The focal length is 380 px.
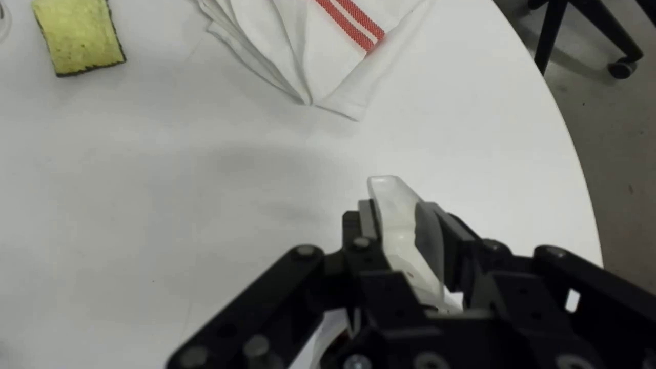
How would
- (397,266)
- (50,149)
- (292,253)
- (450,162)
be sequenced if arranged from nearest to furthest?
(292,253) < (397,266) < (50,149) < (450,162)

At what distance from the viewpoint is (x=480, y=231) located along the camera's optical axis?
1.155 feet

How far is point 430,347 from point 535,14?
165.3 centimetres

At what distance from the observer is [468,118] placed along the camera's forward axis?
36.3 centimetres

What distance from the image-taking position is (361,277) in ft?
0.337

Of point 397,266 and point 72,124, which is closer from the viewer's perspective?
point 397,266

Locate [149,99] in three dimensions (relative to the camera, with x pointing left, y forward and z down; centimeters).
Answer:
(14.8, 31.2, -7.1)

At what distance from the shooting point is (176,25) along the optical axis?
322 mm

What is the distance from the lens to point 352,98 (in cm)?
33.4

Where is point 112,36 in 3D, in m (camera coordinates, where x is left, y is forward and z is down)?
(0.171, 0.298, -0.118)

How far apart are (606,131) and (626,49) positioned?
0.275 m

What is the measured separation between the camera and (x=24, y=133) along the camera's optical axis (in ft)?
0.964

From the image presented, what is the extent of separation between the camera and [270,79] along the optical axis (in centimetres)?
33.1

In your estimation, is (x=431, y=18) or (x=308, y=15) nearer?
(x=308, y=15)

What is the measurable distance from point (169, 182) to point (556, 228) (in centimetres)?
35.9

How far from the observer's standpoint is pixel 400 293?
0.312 ft

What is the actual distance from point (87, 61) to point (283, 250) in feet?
0.702

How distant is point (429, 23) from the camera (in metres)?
0.367

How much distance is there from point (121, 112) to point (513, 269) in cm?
30.9

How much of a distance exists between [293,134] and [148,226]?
0.463 ft

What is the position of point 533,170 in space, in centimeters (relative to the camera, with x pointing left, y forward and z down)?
(-20.1, 36.9, -1.4)

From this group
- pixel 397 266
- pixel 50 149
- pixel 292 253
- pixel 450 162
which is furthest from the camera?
pixel 450 162

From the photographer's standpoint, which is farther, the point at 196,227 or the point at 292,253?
the point at 196,227
